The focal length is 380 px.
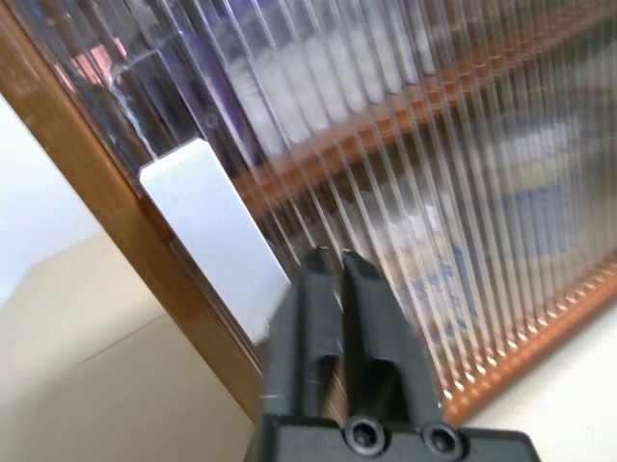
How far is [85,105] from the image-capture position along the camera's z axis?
8.8 centimetres

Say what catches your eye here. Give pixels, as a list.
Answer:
- purple box [219,94]

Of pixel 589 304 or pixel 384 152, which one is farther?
pixel 589 304

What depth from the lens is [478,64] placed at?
12.7cm

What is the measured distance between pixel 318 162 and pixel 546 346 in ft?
0.505

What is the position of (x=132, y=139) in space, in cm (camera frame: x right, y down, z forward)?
(-4.3, -2.3, 9.3)

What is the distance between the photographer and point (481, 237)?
15.7 centimetres

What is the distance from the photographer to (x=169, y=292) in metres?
0.101

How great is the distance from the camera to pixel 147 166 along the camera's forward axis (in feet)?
0.279

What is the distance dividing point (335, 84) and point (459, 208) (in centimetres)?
7.1

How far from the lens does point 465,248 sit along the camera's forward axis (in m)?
0.155

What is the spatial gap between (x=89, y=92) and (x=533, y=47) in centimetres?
14.3

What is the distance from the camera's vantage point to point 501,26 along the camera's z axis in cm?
12.6

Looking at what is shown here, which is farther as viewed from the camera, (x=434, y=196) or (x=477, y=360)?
(x=477, y=360)

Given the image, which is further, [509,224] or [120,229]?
[509,224]

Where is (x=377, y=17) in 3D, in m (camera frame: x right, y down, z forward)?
(0.021, -0.064, 0.112)

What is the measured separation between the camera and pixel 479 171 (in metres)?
0.146

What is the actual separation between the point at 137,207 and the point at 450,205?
0.109 meters
